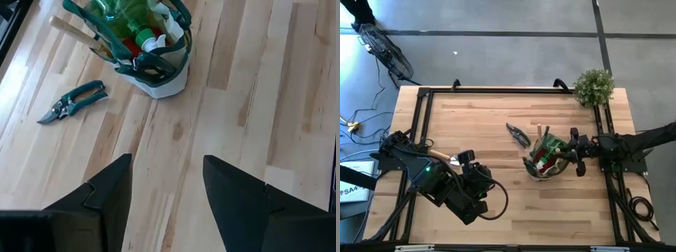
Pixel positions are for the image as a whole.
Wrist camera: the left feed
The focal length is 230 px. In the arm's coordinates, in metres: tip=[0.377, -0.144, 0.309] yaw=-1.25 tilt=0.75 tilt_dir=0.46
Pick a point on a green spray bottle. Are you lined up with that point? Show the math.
Green spray bottle: at (147, 36)
Spot straight below the gripper: (176, 206)
Gap right in the image ≈ -0.026 m
Gap up in the image ≈ 0.211 m
Image right, in the arm's axes = (cos(yaw), sin(yaw)) = (cos(-1.25), sin(-1.25)) = (0.315, -0.949)
Image up, in the arm's axes = (-sin(yaw), cos(yaw)) = (0.949, 0.315)
Move = gap right × image right + gap up × image up = -0.026 × (0.315, -0.949) + 0.211 × (0.949, 0.315) = (0.192, 0.091) m
Target = tip + move = (0.377, -0.144) + (0.192, 0.091) = (0.569, -0.053) m
Length of the move = √(0.192² + 0.091²) = 0.212 m
Lined up (within 0.02 m)? 0.212 ≥ 0.02, so no
